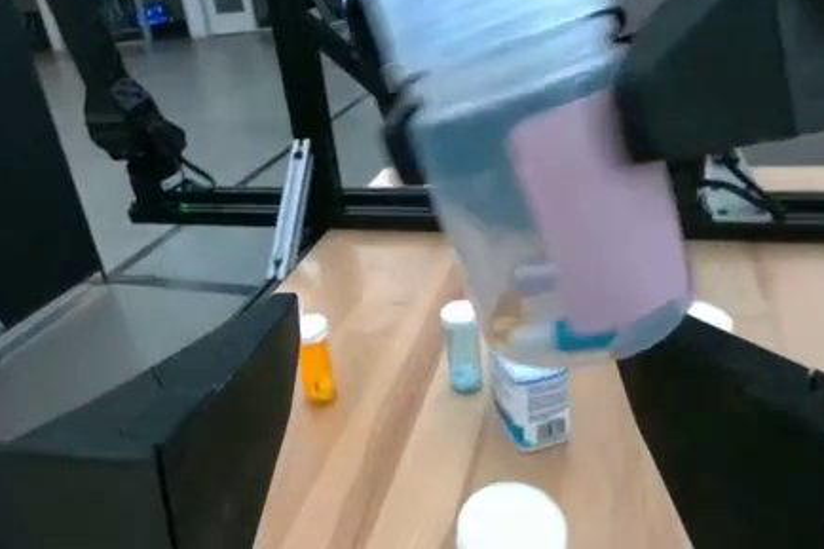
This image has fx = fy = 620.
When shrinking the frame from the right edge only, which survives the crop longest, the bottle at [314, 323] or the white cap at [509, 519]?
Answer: the bottle
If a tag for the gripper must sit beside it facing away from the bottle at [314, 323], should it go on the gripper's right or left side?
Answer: right
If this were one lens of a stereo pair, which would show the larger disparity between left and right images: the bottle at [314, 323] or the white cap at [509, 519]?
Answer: the white cap
